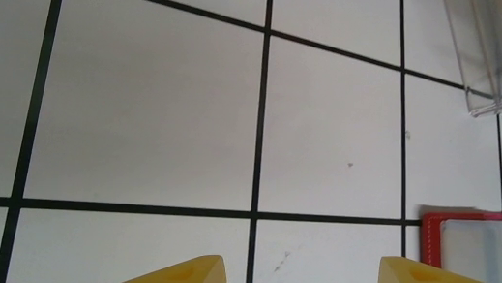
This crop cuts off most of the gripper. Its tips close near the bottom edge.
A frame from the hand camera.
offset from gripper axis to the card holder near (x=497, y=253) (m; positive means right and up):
+0.136, -0.118
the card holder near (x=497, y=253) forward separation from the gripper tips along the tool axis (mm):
130
